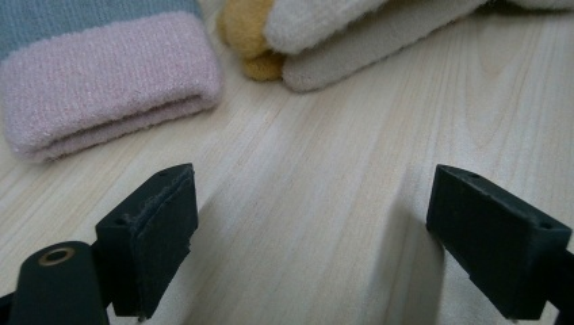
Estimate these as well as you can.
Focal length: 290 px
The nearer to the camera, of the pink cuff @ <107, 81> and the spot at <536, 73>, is the pink cuff @ <107, 81>.
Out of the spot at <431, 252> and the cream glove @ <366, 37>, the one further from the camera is the cream glove @ <366, 37>.
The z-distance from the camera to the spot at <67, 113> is 103 millimeters.
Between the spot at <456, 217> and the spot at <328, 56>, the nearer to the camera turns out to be the spot at <456, 217>.
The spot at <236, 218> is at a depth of 104 millimeters.
